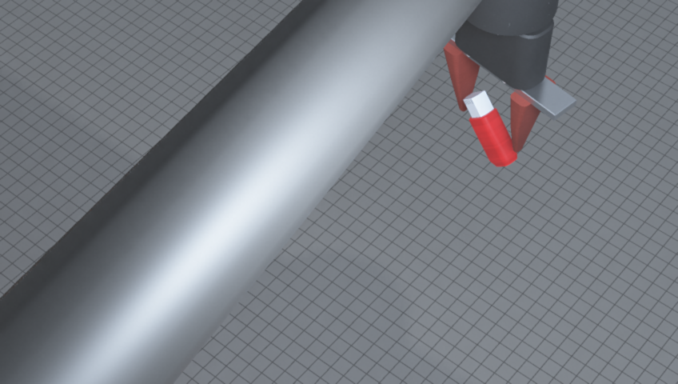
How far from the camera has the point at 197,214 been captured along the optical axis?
1.610ft

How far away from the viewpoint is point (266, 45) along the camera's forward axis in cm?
57.9

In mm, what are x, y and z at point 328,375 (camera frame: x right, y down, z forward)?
(-15, 251, 1853)

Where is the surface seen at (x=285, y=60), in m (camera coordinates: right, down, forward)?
(-0.022, -0.055, 0.564)

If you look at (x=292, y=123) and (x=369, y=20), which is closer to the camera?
(x=292, y=123)

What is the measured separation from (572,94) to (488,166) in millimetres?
213

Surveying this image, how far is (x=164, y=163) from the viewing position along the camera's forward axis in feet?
1.66

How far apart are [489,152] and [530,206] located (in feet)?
3.53

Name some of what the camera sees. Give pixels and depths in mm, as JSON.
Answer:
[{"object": "plug", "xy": [490, 130], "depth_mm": 971}]

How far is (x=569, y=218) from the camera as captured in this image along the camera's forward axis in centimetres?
202.9

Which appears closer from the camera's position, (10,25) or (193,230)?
(193,230)

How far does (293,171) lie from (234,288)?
0.06 m

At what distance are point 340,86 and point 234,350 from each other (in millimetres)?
1346

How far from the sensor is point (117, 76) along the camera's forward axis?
2216mm

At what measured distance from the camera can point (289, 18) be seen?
0.60 meters

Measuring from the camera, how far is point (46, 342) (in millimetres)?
433

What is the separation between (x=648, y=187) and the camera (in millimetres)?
2069

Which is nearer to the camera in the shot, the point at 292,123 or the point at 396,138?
the point at 292,123
